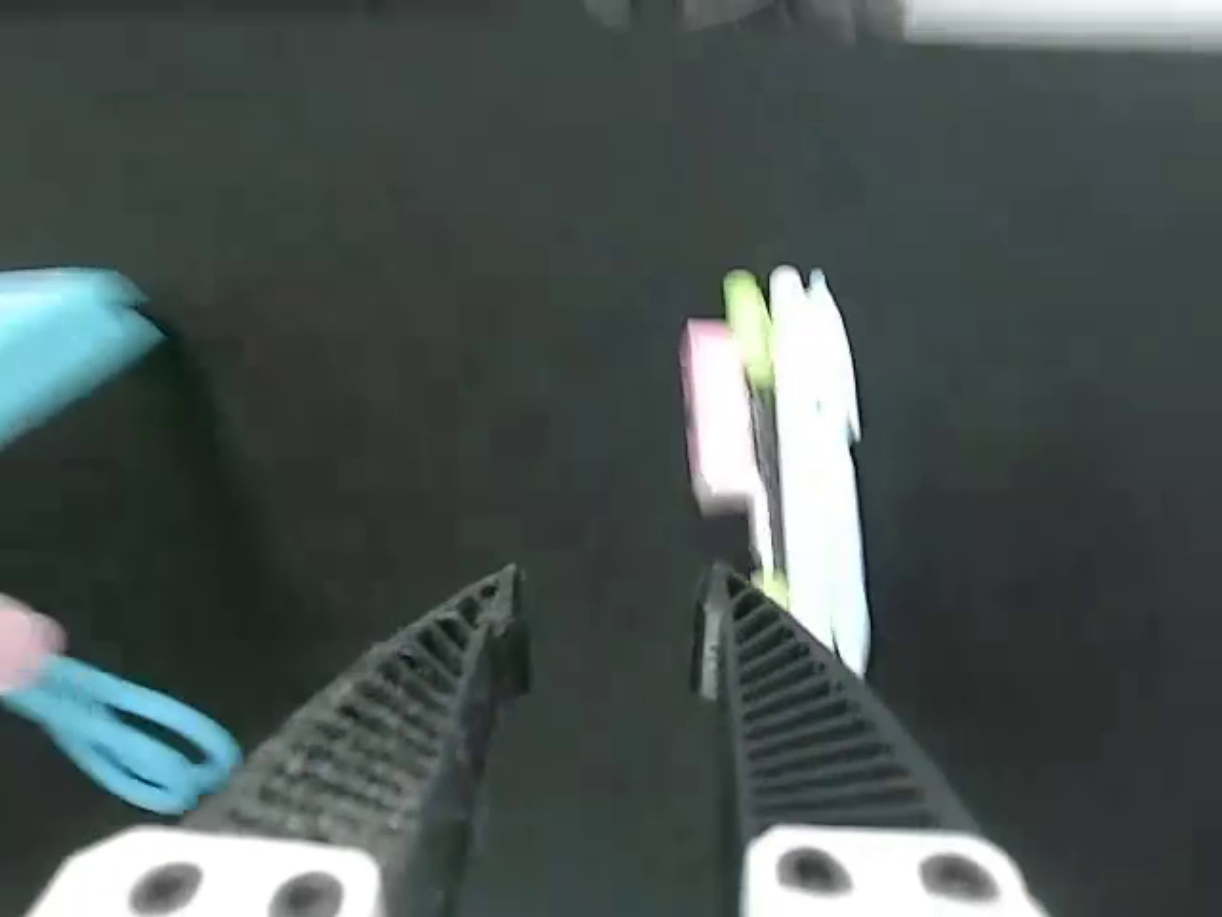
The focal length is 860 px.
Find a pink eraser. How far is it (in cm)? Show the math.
Pixel: (718, 447)
Edges: (688, 417), (749, 410)
Size in the image = √((749 - 688)² + (417 - 410)²) = 61 px
Real size ≈ 2.0 cm
Depth = focal length · real size / size in the image = 860 · 2.0 / 61 = 28.2 cm
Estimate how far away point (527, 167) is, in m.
0.332
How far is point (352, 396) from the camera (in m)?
0.284
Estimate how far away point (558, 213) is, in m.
0.322
